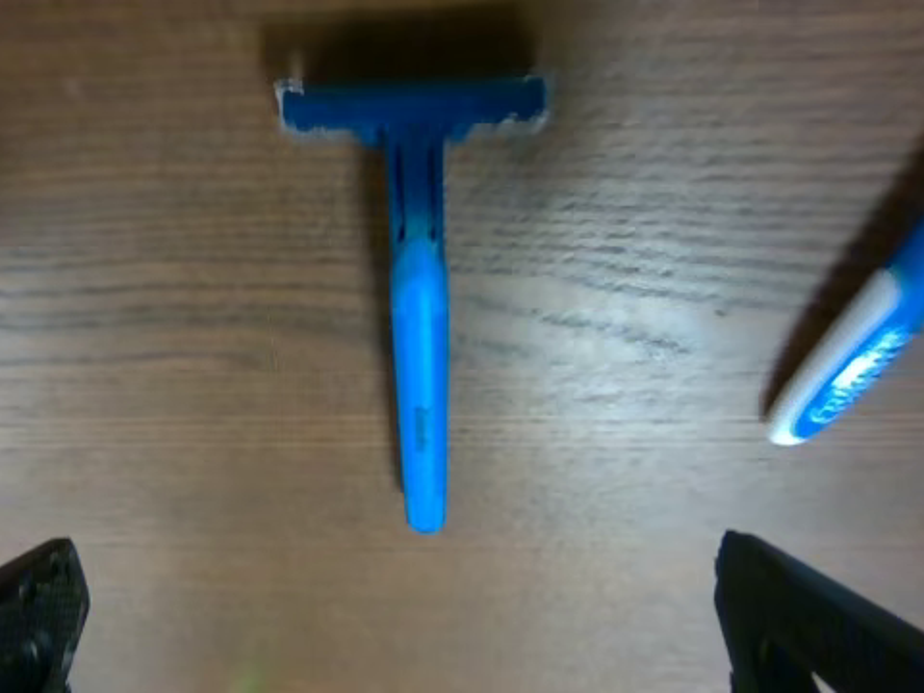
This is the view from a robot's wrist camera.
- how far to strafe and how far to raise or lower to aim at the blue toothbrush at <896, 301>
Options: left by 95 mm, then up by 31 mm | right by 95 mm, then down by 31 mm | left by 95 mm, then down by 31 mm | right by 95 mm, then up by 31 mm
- right by 95 mm, then up by 31 mm
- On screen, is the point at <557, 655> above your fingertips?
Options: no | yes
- no
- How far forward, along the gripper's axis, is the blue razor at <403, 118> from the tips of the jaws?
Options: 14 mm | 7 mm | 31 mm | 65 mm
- 31 mm
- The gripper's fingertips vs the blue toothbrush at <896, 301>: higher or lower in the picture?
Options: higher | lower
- lower
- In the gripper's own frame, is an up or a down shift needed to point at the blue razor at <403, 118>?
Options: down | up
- up
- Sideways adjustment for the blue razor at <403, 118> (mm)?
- right by 3 mm
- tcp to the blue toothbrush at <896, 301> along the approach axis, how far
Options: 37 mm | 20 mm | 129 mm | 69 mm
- 37 mm
